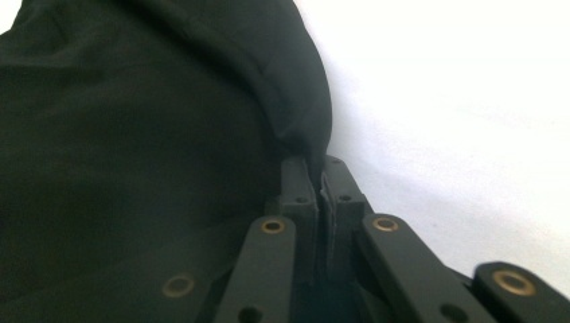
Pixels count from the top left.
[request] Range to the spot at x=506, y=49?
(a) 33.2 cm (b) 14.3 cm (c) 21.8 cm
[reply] (b)
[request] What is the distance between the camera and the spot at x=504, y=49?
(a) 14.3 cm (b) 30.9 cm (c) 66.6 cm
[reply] (a)
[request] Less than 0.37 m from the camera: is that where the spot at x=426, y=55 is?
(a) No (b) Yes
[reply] (b)
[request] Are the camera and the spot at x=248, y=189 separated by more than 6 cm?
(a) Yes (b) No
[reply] (a)
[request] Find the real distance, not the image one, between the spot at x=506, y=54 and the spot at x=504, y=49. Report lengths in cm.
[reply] 0.3 cm
